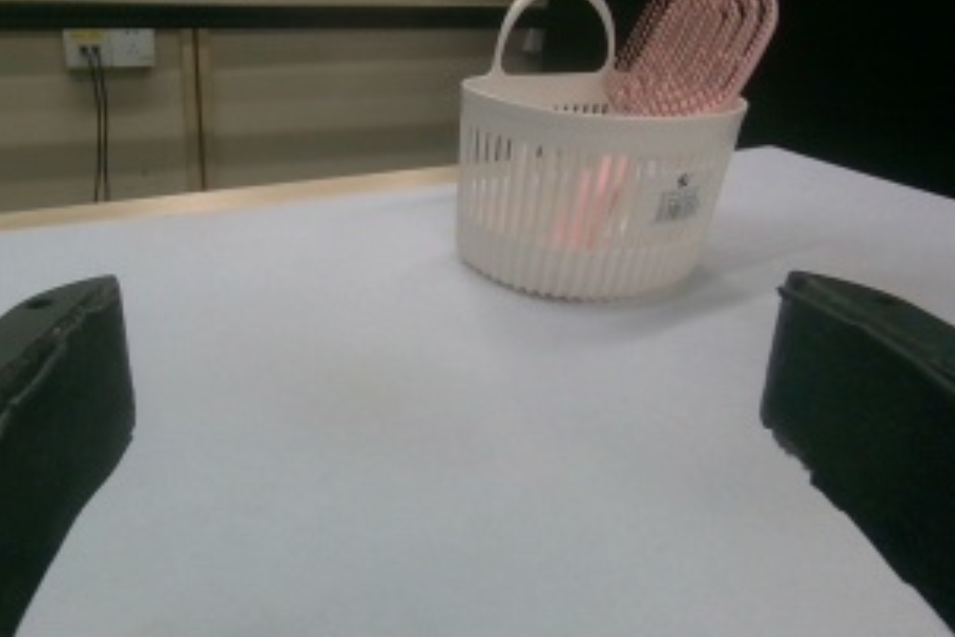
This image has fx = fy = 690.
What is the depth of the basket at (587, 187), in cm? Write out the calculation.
Real size ~ 13.9 cm
Opposite edges: (463, 107), (717, 192)
Apparent size = sqrt((717 - 463)**2 + (192 - 107)**2) = 268 px
Depth = focal length * real size / apparent size = 690 * 13.9 / 268 = 35.8 cm
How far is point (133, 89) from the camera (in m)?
1.40
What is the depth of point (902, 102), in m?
0.96
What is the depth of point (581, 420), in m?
0.27
